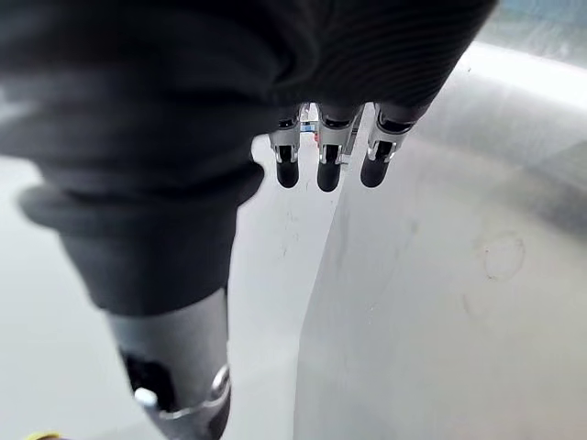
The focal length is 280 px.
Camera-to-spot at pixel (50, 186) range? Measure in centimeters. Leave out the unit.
4.9
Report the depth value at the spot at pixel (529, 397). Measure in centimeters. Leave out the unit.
17.4
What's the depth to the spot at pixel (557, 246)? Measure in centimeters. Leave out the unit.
17.5
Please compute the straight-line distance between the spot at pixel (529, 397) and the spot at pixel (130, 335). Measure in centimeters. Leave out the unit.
23.7
